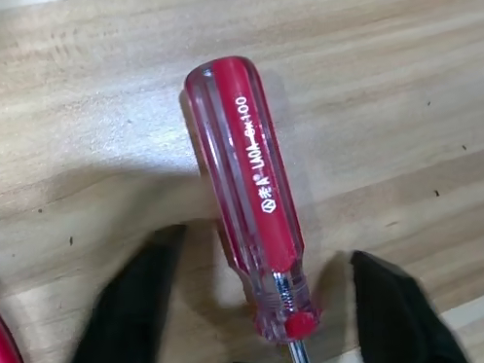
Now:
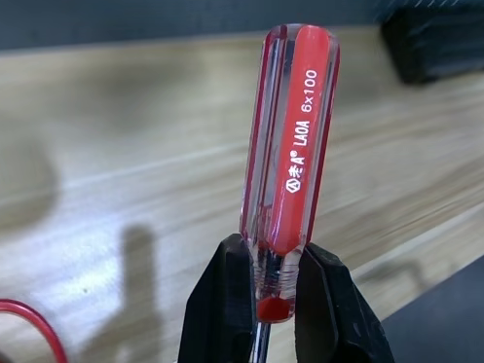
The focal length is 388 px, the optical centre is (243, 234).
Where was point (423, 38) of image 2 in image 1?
out of view
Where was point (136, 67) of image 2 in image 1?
out of view
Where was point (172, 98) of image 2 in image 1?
out of view
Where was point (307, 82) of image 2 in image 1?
moved
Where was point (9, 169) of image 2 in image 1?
out of view
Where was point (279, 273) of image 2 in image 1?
moved
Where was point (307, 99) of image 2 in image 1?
moved
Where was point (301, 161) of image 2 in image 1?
moved
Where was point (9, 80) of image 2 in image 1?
out of view
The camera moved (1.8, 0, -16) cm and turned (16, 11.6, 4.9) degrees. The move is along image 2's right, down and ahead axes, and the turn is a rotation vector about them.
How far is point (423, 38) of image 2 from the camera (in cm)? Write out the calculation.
In image 1: out of view, so can't triangulate
Depth by eye ≈ 40.1 cm
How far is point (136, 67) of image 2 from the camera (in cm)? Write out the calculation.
In image 1: out of view, so can't triangulate
Depth by eye ≈ 30.4 cm
